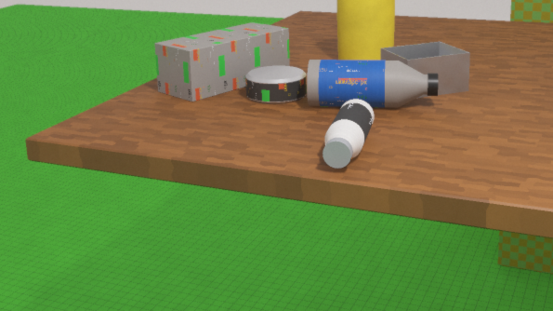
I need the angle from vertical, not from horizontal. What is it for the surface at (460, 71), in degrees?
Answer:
0 deg
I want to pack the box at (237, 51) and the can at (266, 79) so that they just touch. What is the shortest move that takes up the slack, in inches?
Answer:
1 inch
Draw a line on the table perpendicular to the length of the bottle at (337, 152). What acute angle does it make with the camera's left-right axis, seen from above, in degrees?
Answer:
15 deg
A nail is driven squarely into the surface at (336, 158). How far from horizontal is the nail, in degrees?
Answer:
0 deg
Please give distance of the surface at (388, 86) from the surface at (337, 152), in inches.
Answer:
9 inches
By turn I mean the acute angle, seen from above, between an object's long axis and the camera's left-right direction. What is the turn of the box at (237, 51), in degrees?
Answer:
45 deg
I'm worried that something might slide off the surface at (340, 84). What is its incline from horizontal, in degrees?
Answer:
77 deg
